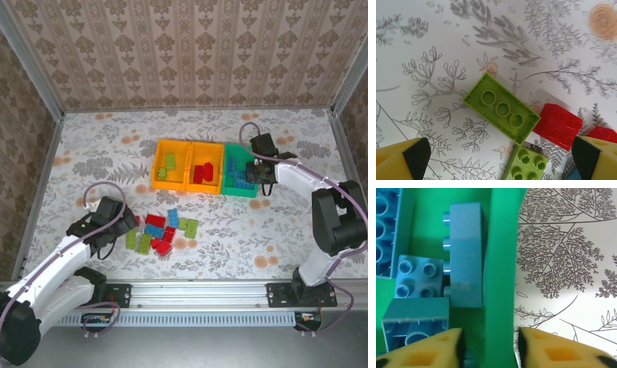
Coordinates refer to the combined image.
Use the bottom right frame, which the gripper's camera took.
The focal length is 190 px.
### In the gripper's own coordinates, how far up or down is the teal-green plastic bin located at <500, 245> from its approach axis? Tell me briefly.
Roughly 0.049 metres up.

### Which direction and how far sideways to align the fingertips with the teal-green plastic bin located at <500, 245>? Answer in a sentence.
It comes to 0.003 metres right.

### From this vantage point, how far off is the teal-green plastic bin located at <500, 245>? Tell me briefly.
Depth: 0.067 metres.

